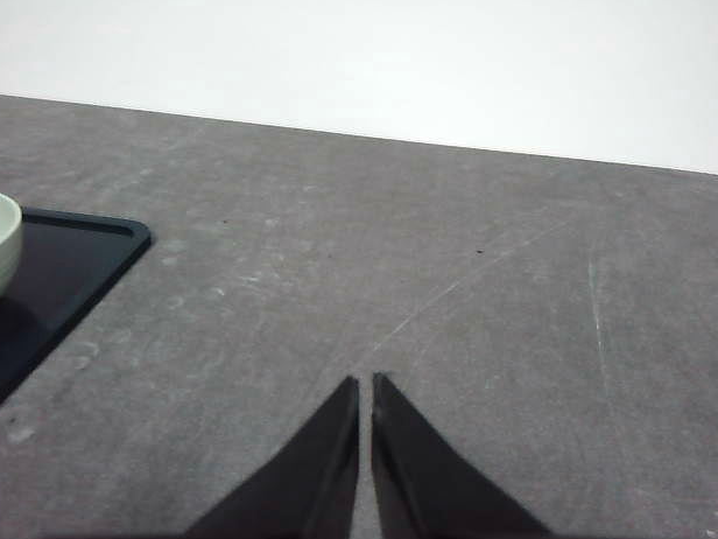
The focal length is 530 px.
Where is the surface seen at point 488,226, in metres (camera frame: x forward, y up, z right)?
(0.502, 0.041, 0.124)

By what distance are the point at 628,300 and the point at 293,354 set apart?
0.265 meters

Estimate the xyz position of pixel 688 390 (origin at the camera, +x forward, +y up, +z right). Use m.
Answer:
(0.327, -0.075, 0.204)

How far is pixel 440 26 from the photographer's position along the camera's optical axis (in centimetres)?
63.0

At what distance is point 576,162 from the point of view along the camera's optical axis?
2.251 feet

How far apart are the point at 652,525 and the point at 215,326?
26.3cm

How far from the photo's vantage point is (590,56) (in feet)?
2.064

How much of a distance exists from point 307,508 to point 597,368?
31.2cm

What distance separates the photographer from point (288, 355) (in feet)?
1.071

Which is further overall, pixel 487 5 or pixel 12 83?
pixel 12 83

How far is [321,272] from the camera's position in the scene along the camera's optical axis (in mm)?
411

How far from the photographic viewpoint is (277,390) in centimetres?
30.0

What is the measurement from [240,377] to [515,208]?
0.355m

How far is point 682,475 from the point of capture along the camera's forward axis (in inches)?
10.67

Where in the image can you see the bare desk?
(448, 291)

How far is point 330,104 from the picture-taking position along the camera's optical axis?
0.691 meters

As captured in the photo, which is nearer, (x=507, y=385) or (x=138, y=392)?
(x=138, y=392)

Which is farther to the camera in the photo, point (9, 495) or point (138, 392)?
point (138, 392)
